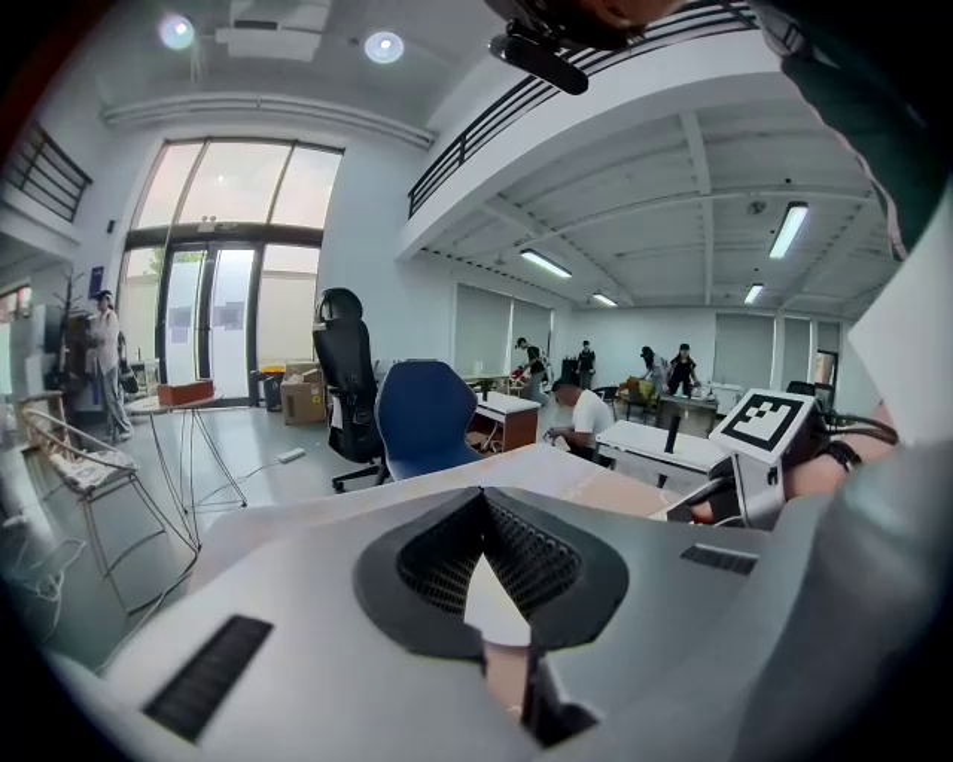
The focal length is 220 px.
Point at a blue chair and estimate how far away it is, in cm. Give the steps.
Position in the image: (426, 417)
Edge pixels: (377, 426), (477, 403)
Size in the image = sqrt((477 - 377)^2 + (426 - 403)^2) = 103 px
Physical size ≈ 44.4 cm
Depth = focal length * physical size / size in the image = 220 * 44.4 / 103 = 94.8 cm
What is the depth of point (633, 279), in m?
3.82
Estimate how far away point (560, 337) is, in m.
5.67
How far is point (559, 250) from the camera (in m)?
3.05
